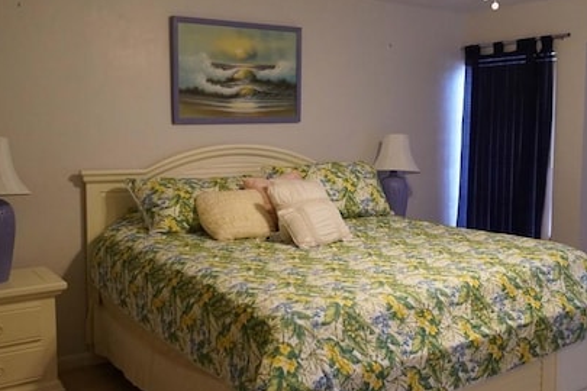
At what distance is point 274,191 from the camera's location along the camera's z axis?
3128 millimetres

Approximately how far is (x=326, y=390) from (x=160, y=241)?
137 centimetres

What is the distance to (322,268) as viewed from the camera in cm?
242

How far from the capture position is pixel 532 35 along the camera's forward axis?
4353mm

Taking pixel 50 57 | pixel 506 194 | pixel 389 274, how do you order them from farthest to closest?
pixel 506 194 → pixel 50 57 → pixel 389 274

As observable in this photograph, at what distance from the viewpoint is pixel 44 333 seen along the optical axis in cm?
283

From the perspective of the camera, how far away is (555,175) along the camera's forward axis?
14.1 ft

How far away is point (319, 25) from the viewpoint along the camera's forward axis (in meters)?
4.08

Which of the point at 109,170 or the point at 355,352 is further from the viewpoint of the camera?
the point at 109,170

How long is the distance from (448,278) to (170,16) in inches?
89.0

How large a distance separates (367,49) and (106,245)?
2319mm

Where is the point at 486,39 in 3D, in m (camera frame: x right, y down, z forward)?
(1.53, -1.24, 4.68)

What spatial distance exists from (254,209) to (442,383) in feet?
4.57

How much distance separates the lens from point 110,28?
334 centimetres

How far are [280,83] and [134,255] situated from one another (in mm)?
1643

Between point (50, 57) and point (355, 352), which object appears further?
point (50, 57)

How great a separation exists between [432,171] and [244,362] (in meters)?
3.25

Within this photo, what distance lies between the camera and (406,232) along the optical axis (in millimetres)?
3230

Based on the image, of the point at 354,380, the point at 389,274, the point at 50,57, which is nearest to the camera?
the point at 354,380

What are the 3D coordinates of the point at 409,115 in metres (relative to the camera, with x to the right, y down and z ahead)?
(0.90, -0.62, 4.61)

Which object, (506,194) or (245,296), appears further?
(506,194)

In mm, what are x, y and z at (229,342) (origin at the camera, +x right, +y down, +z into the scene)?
(-207, 480, 1990)

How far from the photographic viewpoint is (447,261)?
2500mm
